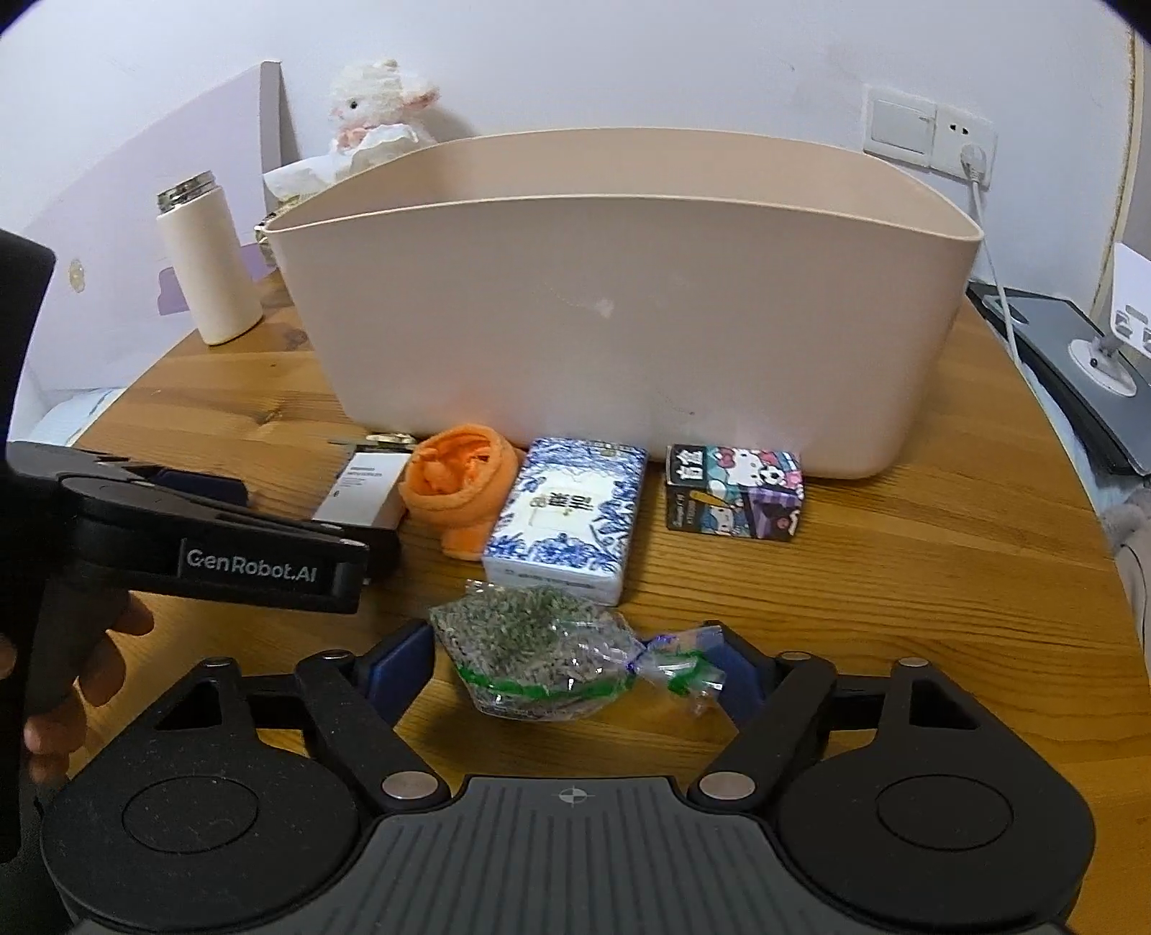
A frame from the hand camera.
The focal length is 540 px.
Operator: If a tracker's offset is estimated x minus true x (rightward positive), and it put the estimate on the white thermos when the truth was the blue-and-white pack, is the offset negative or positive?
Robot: Negative
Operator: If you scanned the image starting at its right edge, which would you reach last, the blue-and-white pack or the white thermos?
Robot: The white thermos
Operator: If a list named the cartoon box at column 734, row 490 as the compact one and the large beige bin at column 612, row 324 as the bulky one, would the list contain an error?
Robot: No
